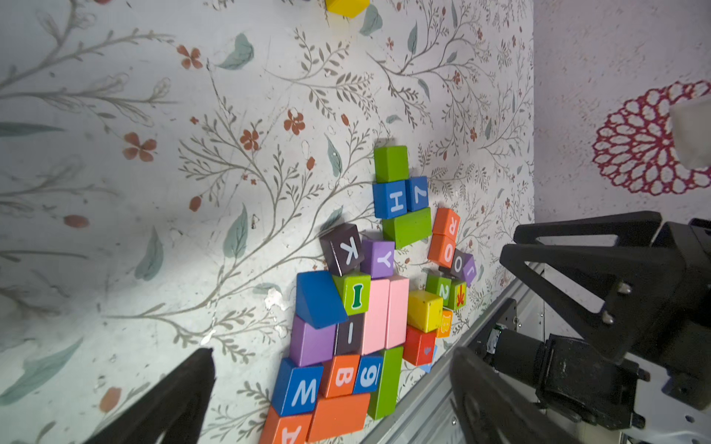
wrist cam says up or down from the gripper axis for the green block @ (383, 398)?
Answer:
down
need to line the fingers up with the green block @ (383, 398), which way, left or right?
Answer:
right
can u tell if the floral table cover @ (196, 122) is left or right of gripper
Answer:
left
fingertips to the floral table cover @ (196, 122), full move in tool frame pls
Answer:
8.6 cm left; 7.0 cm up; 9.2 cm forward
